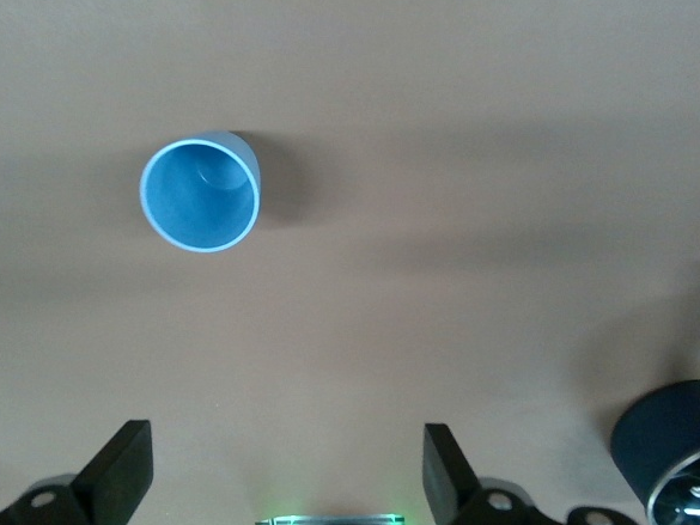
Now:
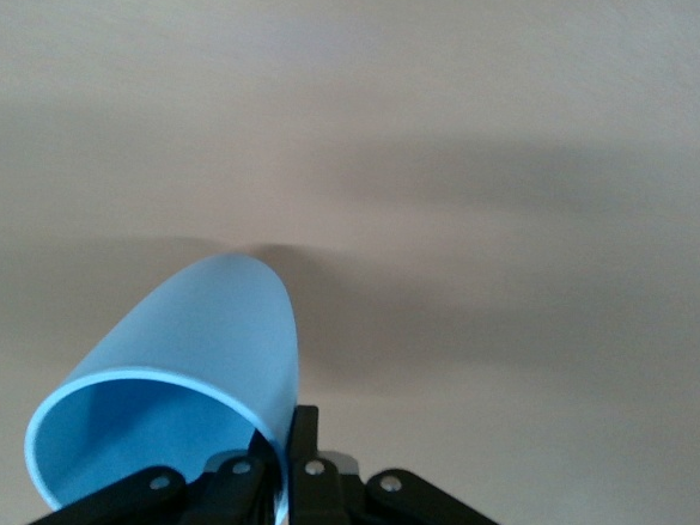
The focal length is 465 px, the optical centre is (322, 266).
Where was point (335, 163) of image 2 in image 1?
[187, 41]
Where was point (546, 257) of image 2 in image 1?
[337, 87]
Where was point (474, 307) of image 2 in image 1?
[301, 131]
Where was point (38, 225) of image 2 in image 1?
[12, 114]
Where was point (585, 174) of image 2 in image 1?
[345, 24]
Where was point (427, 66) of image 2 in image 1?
out of view
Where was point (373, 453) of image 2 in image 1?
[264, 253]
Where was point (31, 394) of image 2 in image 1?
[29, 241]
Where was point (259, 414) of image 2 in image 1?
moved
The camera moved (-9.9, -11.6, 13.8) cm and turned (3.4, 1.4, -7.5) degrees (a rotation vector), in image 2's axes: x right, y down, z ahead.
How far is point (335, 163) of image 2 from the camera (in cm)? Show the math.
In image 1: (187, 41)
Lens distortion: small
Corrected for the turn = (187, 41) rotated by (-3.4, -1.4, 7.5) degrees = (207, 57)
Parallax in x = 207 − 335 = -128 px
Pixels from centre = 207 − 322 = -115 px
Depth = (focal length × move right − pixels from centre × move ahead) ÷ parallax = (465 × (-9.9) − (-115) × 13.8) ÷ (-128) = (-4603.5 − (-1587)) ÷ (-128) = -3016.5 ÷ (-128) = 23.6 cm
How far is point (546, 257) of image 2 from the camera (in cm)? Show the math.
In image 1: (337, 87)
Lens distortion: small
Corrected for the turn = (337, 87) rotated by (-3.4, -1.4, 7.5) degrees = (346, 121)
Parallax in x = 346 − 546 = -200 px
Pixels from centre = 346 − 322 = 24 px
Depth = (focal length × move right − pixels from centre × move ahead) ÷ parallax = (465 × (-9.9) − 24 × 13.8) ÷ (-200) = (-4603.5 − 331.2) ÷ (-200) = -4934.7 ÷ (-200) = 24.7 cm
